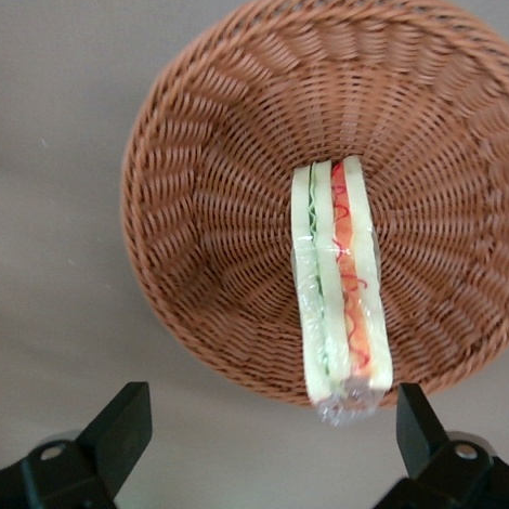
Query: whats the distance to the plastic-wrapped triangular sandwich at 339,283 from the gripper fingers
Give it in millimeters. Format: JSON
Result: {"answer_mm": 99}
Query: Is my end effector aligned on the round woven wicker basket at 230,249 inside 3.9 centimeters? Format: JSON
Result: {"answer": false}
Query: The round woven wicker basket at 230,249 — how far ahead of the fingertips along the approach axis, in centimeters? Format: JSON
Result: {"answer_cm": 17.5}
